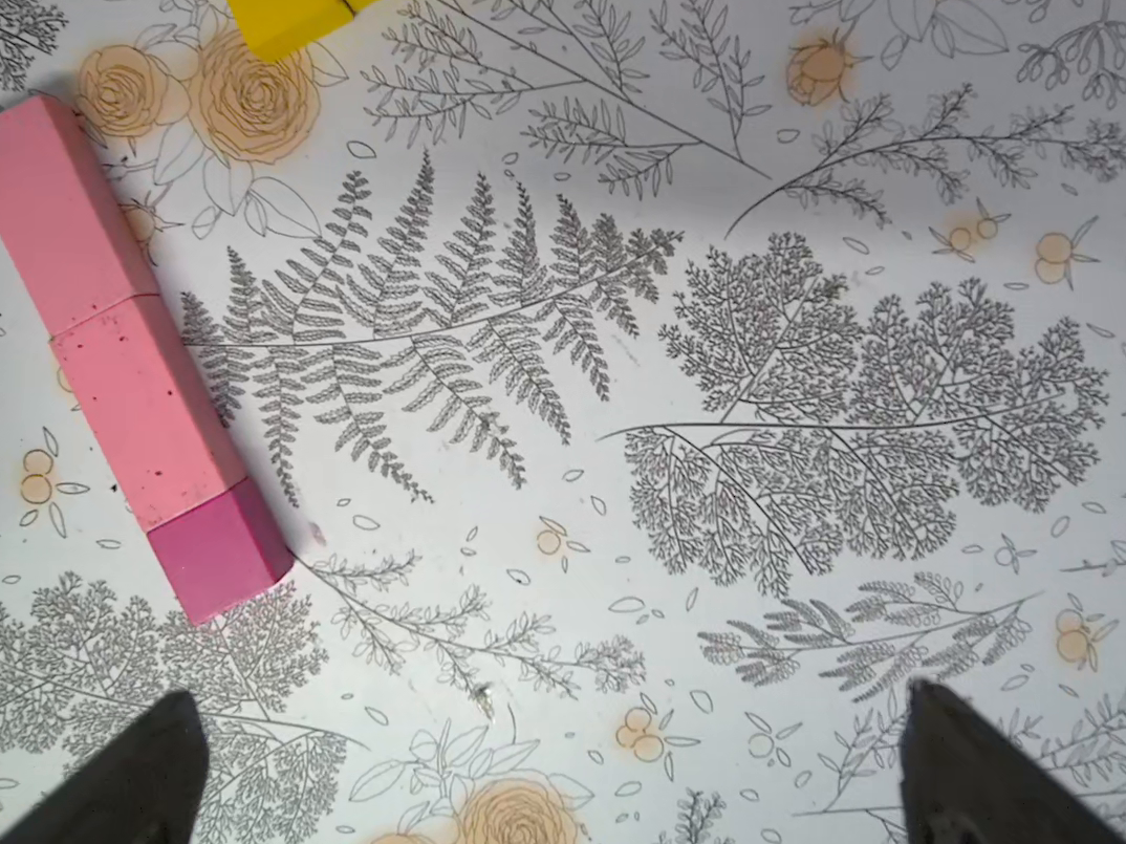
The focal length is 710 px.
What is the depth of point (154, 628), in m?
0.227
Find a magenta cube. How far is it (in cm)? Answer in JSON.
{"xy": [224, 565], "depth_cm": 21.1}
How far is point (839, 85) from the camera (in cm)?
22.2
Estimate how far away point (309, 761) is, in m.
0.231
